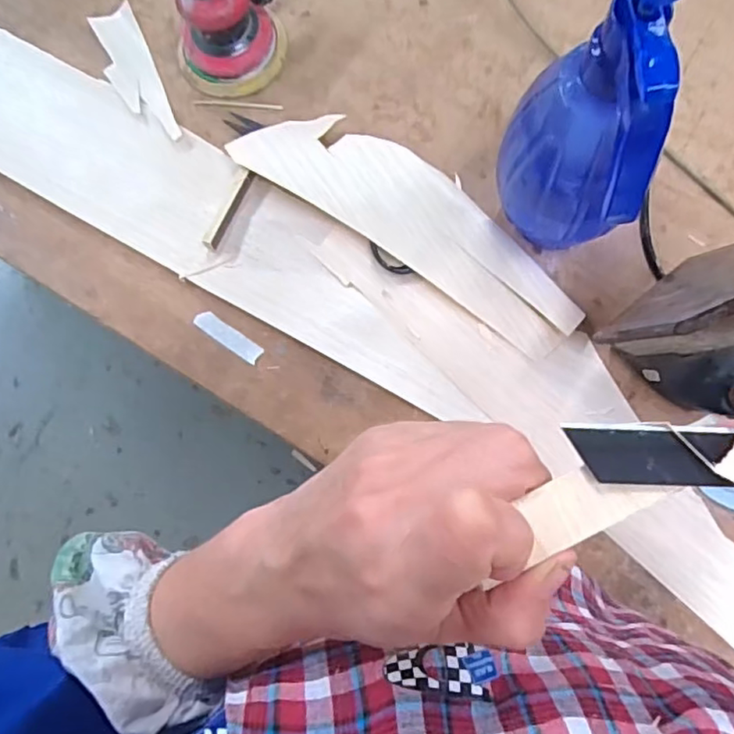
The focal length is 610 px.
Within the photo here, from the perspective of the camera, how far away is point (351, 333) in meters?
0.606

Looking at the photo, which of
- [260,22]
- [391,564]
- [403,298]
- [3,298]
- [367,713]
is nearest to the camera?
[391,564]

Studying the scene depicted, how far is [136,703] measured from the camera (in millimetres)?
233

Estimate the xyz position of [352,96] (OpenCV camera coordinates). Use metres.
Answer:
(-0.015, -0.286, 0.662)

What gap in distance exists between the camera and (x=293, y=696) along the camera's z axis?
0.702 feet

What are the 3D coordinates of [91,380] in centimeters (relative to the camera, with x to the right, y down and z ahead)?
(-61.8, 3.2, 140.4)

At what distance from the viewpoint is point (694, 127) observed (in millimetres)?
621

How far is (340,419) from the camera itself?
23.32 inches

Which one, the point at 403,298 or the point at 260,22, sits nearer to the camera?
the point at 403,298

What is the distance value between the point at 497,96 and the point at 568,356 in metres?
0.289

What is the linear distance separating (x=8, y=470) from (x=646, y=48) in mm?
1510

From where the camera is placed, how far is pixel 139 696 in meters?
0.235

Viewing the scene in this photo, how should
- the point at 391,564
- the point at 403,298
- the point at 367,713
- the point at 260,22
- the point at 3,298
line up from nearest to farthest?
1. the point at 391,564
2. the point at 367,713
3. the point at 403,298
4. the point at 260,22
5. the point at 3,298

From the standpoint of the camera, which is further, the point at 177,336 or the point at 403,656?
the point at 177,336

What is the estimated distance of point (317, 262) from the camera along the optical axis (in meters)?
0.624

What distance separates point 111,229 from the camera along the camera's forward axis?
0.646 metres

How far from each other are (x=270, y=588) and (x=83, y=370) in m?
1.353

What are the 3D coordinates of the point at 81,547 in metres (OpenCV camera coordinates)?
(-0.130, 0.083, 0.281)

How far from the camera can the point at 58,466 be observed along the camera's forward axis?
145.9 centimetres

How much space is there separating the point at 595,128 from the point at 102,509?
1.270m

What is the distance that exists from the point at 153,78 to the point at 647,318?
0.568 meters

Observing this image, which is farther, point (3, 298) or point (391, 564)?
point (3, 298)

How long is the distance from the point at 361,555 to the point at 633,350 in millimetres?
425
